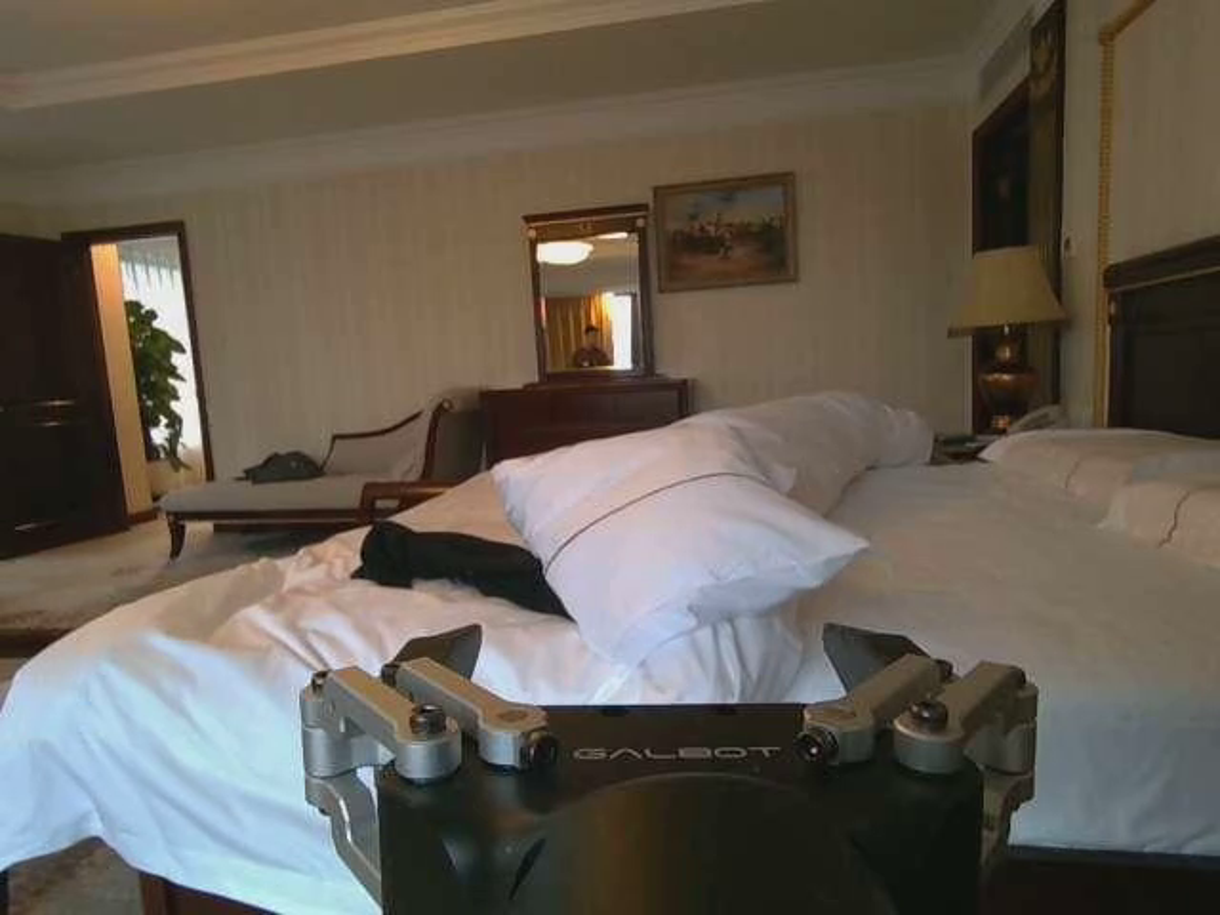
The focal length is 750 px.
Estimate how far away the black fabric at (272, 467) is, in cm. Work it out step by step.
Physical span: about 42.1 cm
Opposite edges: (244, 470), (316, 463)
Apparent span = sqrt((316 - 244)^2 + (470 - 463)^2) = 72 px
Distance from the camera = focal length * physical span / apparent span = 750 * 42.1 / 72 = 438.5 cm
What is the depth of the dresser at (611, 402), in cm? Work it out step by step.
Physical span: about 109.4 cm
Opposite edges: (486, 428), (688, 387)
Apparent span = sqrt((688 - 486)^2 + (428 - 387)^2) = 206 px
Distance from the camera = focal length * physical span / apparent span = 750 * 109.4 / 206 = 398.3 cm
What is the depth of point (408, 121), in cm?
417.2
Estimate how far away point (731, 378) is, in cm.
416.9
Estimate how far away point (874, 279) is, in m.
3.971
